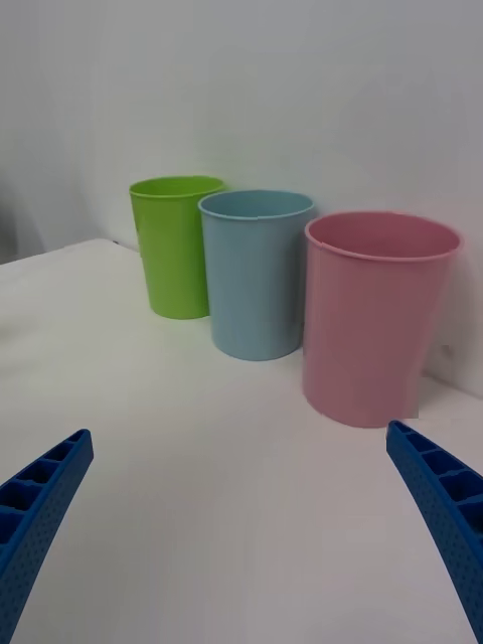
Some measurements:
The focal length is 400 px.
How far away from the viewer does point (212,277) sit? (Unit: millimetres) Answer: approximately 580 mm
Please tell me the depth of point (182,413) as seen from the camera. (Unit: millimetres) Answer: approximately 512 mm
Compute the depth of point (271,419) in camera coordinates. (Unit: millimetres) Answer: approximately 500 mm
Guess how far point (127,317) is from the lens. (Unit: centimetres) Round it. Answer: approximately 73 cm
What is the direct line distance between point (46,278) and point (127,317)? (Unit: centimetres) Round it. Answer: approximately 30 cm
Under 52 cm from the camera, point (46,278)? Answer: no
